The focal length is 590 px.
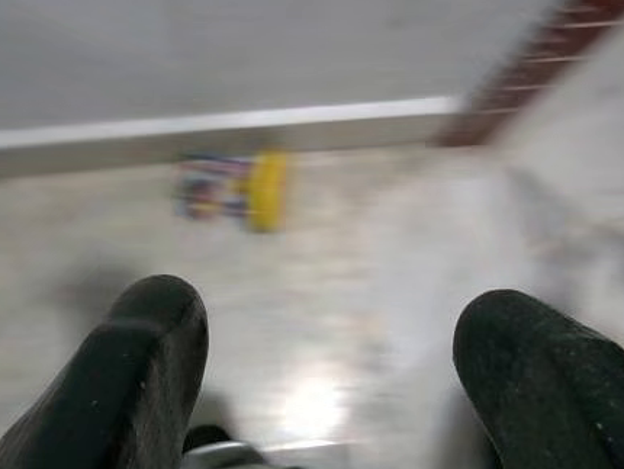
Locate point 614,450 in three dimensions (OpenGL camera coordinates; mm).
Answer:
(31, -22, -61)

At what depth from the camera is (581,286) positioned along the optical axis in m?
0.707

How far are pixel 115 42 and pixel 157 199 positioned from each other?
0.790ft

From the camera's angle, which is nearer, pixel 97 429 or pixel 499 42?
pixel 97 429

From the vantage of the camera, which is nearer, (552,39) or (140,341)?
(140,341)

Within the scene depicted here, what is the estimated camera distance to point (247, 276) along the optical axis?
0.646m

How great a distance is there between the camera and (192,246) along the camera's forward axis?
2.117 ft

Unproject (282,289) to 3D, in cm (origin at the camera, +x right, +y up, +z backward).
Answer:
(-3.3, -6.1, -64.8)

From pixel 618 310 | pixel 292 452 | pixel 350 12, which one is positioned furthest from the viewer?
pixel 618 310

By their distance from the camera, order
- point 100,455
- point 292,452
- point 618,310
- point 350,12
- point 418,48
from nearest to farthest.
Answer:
point 100,455 < point 350,12 < point 418,48 < point 292,452 < point 618,310

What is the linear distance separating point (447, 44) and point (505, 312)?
457mm

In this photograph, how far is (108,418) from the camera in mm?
60

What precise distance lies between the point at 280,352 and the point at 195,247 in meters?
0.148

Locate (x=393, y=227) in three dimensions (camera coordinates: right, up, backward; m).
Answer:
(0.093, 0.008, -0.677)

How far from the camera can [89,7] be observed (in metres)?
0.390

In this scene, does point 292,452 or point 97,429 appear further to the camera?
point 292,452

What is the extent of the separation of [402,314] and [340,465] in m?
0.176

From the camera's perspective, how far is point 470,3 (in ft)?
1.479

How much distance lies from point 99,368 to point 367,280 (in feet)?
1.976

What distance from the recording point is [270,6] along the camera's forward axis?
418 millimetres

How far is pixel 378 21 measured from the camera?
1.500 ft

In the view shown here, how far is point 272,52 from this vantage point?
480mm

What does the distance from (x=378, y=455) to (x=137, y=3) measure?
490 millimetres
